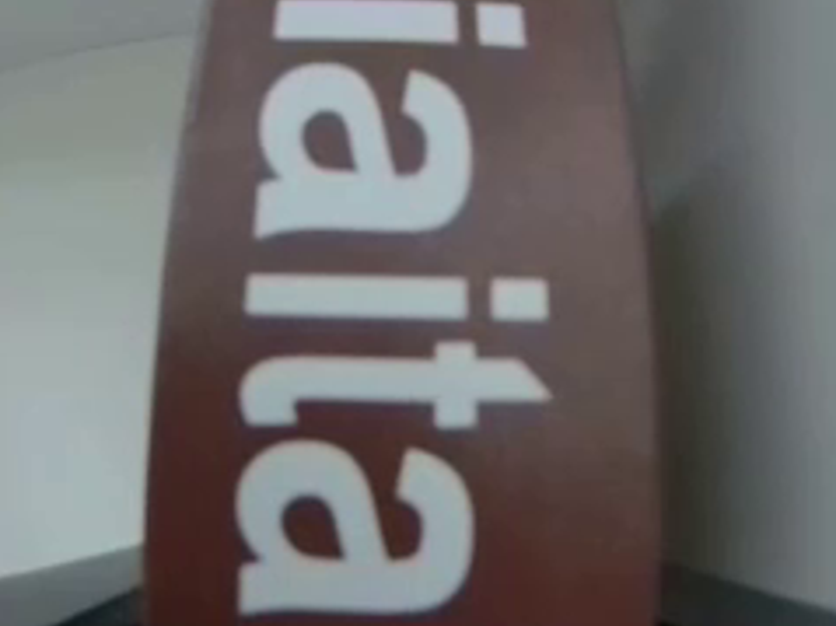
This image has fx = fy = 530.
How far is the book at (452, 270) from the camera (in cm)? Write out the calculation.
True size ~ 5.4 cm
Opposite edges: (166, 258), (645, 279)
Size in pixels = sqrt((645 - 166)**2 + (279 - 258)**2) = 479 px
Distance = focal length * true size / size in pixels = 530 * 5.4 / 479 = 6.0 cm
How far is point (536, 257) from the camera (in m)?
0.057
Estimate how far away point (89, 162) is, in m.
0.211
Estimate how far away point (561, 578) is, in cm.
4.9
